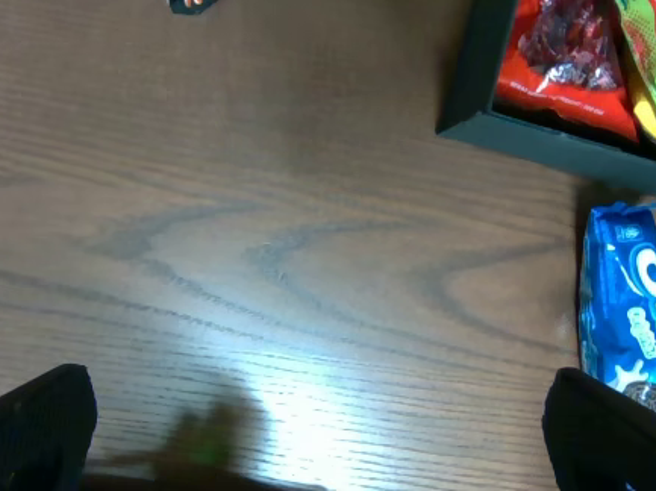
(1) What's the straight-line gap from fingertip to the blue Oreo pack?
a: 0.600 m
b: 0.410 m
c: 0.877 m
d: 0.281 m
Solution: d: 0.281 m
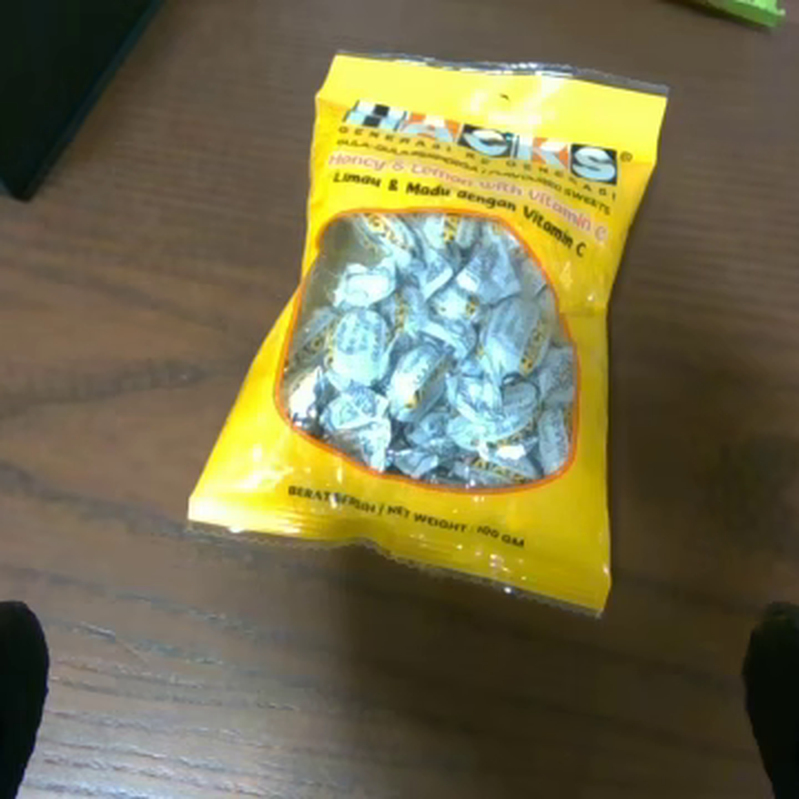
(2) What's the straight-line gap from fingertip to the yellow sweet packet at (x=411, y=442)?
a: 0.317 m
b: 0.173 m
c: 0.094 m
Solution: c: 0.094 m
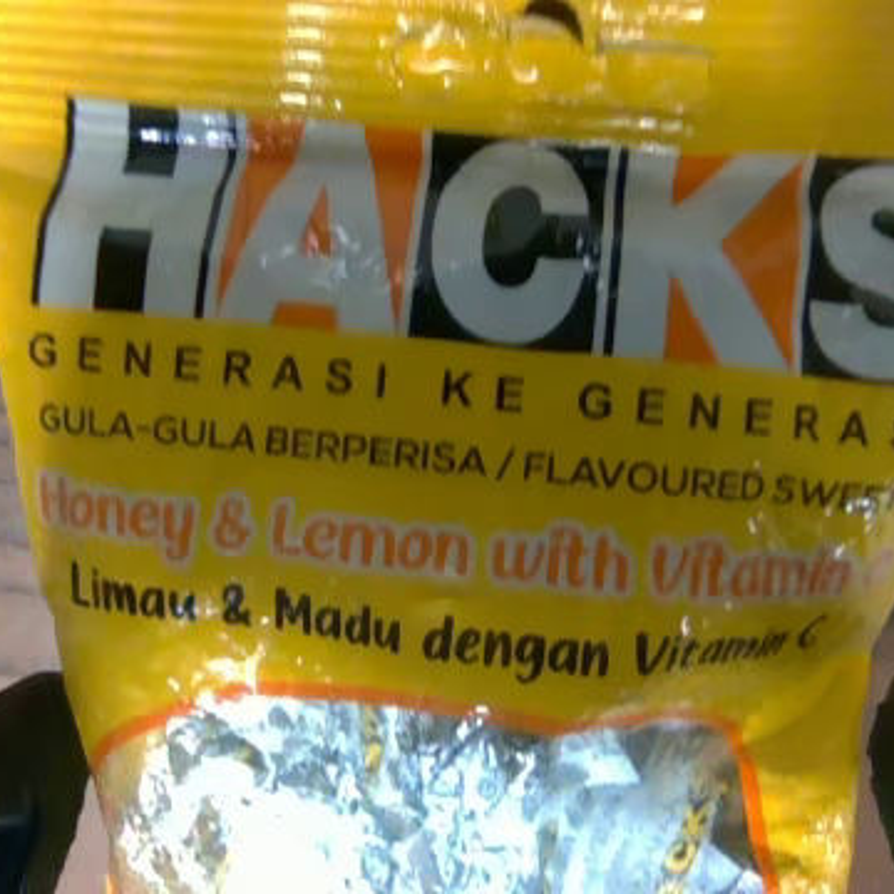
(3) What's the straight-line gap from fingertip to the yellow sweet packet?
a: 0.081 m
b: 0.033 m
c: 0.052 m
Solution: c: 0.052 m
